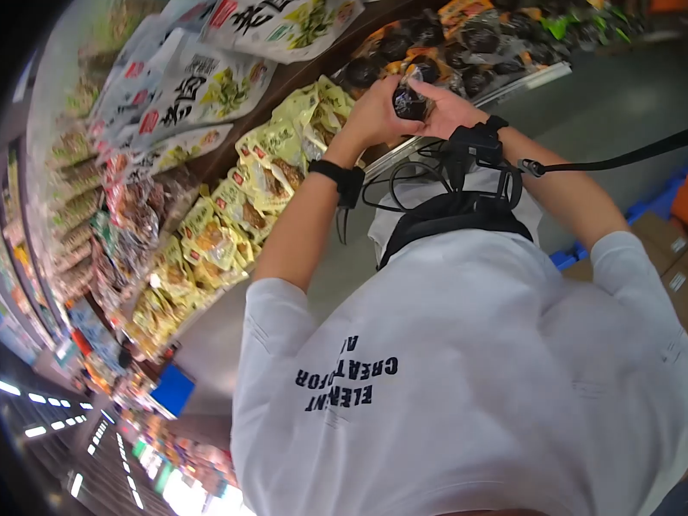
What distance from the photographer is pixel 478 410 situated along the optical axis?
13.4 cm

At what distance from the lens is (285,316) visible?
0.908ft

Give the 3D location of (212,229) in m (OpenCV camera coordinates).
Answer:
(-0.396, -0.086, 0.717)

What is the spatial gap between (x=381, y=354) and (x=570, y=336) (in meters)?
0.159

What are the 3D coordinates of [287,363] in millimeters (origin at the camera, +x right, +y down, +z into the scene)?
(-56, 99, 235)

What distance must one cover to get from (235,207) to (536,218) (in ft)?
2.450

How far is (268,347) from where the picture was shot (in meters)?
0.248

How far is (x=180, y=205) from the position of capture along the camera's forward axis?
2.056 ft

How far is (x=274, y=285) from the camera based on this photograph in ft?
0.979

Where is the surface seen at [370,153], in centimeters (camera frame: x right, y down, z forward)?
(5.9, -25.7, 61.2)

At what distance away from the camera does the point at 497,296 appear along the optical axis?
0.218 metres

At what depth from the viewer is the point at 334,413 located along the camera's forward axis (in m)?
0.175

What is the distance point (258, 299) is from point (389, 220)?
0.330 metres

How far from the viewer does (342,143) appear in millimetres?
351

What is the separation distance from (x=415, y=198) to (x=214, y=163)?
1.655ft

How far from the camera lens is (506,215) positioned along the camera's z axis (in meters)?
0.306
